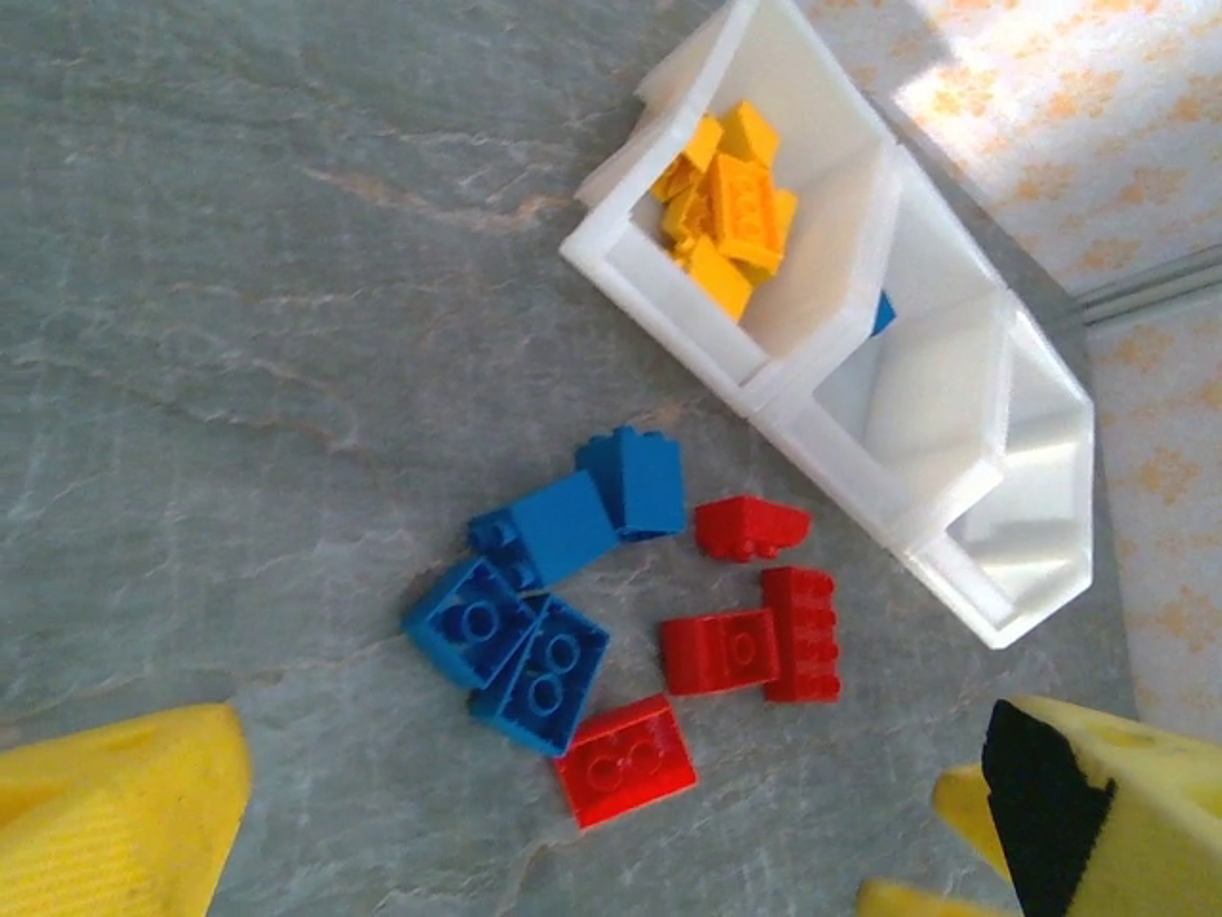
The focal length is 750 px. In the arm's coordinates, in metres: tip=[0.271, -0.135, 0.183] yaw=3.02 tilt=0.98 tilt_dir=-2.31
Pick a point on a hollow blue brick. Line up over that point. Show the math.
Hollow blue brick: at (634, 467)
Spot straight below the gripper: (238, 711)
Error right in the picture ≈ 0.128 m
Error up in the picture ≈ 0.090 m
Picture right, in the arm's axes = (cos(yaw), sin(yaw)) = (cos(3.02), sin(3.02)) = (-0.993, 0.121)
Picture up, in the arm's axes = (-sin(yaw), cos(yaw)) = (-0.121, -0.993)
Move = error right × picture right + error up × picture up = 0.128 × (-0.993, 0.121) + 0.090 × (-0.121, -0.993) = (-0.138, -0.074) m
Target = tip + move = (0.271, -0.135) + (-0.138, -0.074) = (0.133, -0.209) m
Distance to move = √((-0.138)² + (-0.074)²) = 0.157 m
Lined up before the move (within 0.02 m)? 0.157 ≥ 0.02, so no
